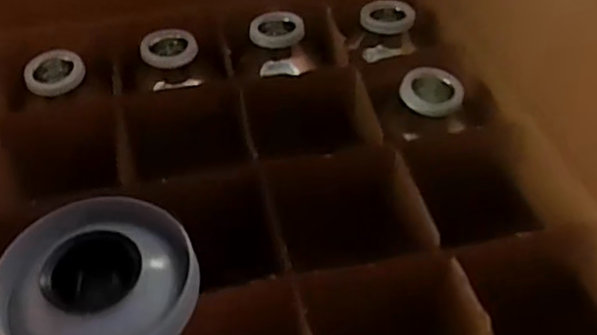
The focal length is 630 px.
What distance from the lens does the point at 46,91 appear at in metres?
0.63

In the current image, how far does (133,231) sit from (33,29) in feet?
1.13

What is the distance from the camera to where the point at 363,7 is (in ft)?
2.33

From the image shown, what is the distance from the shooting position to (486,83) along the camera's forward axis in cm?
63.4

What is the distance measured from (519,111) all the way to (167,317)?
366mm

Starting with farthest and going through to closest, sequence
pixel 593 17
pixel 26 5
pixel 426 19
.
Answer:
pixel 426 19 → pixel 26 5 → pixel 593 17

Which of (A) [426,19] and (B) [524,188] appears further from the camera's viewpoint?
(A) [426,19]

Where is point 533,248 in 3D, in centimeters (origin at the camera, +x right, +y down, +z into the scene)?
(21.1, 7.2, 57.5)

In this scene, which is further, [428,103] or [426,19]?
[426,19]

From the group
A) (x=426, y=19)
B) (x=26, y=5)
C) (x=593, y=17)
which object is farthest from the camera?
(x=426, y=19)

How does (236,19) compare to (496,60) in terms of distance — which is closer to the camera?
(496,60)

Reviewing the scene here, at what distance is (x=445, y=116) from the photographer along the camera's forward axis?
2.022ft

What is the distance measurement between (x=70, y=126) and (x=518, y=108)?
43.2 centimetres

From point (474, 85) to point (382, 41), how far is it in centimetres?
11.5

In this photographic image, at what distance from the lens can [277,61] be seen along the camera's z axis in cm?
68.7

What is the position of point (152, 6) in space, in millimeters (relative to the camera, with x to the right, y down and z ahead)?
(-170, -187, 722)

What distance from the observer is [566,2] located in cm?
53.2

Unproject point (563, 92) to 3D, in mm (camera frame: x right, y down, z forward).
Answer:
(219, -62, 530)

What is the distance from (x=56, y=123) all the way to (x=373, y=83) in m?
0.32

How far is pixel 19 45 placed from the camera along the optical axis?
656 mm

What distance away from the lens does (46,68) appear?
0.63m

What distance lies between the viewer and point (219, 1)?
730mm

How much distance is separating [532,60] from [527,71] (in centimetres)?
1.1
